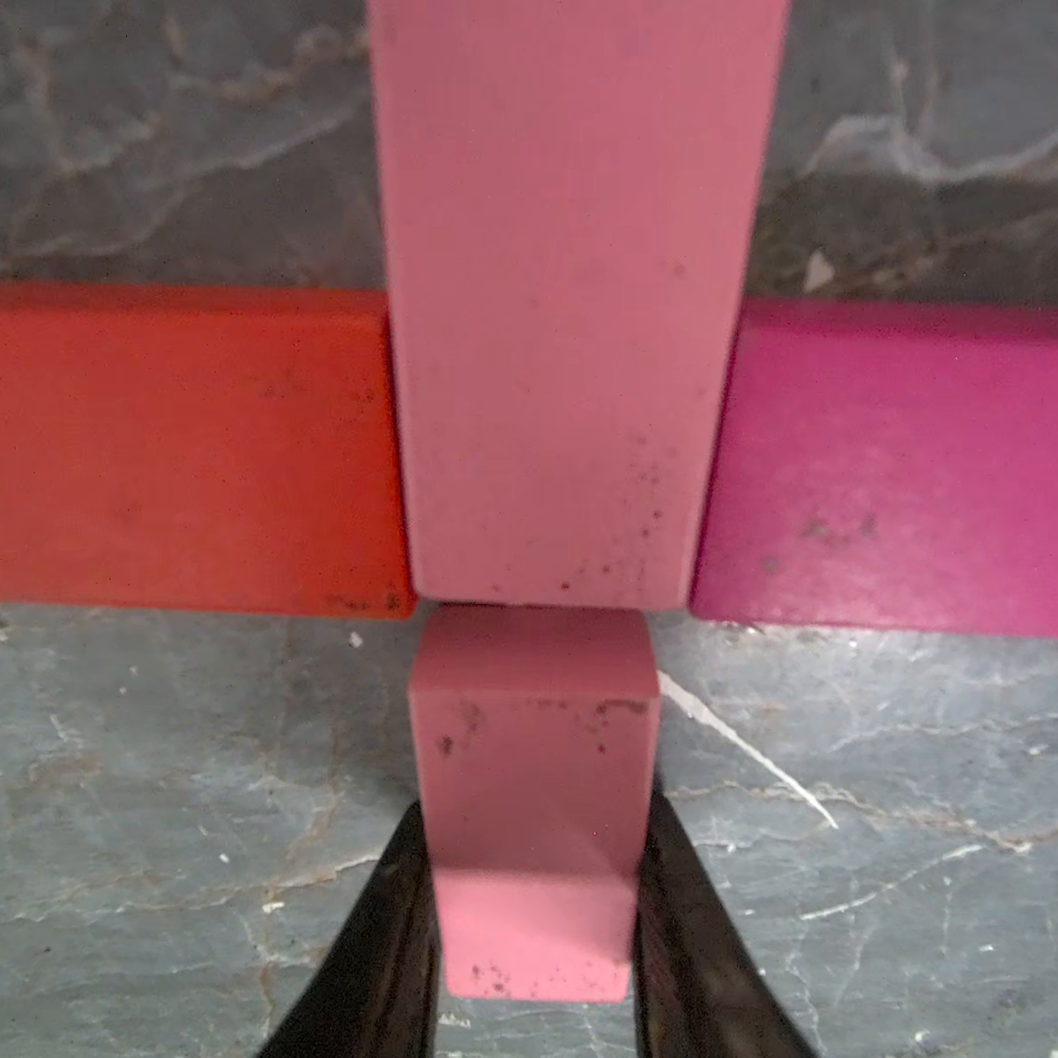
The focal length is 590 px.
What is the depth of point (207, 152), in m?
0.056
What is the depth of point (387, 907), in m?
0.067
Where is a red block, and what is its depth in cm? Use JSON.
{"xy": [85, 448], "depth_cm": 5.5}
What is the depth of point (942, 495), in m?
0.053
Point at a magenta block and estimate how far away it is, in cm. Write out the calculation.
Location: (1023, 475)
Edge pixels: (1034, 636), (1050, 310)
Span in the image = sqrt((1050 - 1034)^2 + (636 - 310)^2) = 326 px
Real span: about 3.0 cm
Depth = focal length * real span / span in the image = 590 * 3.0 / 326 = 5.4 cm
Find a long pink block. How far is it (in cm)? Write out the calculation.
Location: (562, 302)
Edge pixels: (389, 305), (740, 305)
Span in the image = 740 - 389 = 351 px
Real span: about 2.8 cm
Depth = focal length * real span / span in the image = 590 * 2.8 / 351 = 4.7 cm
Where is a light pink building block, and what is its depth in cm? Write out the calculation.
Location: (532, 725)
Edge pixels: (423, 801), (647, 808)
Span in the image = sqrt((647 - 423)^2 + (808 - 801)^2) = 224 px
Real span: about 2.8 cm
Depth = focal length * real span / span in the image = 590 * 2.8 / 224 = 7.4 cm
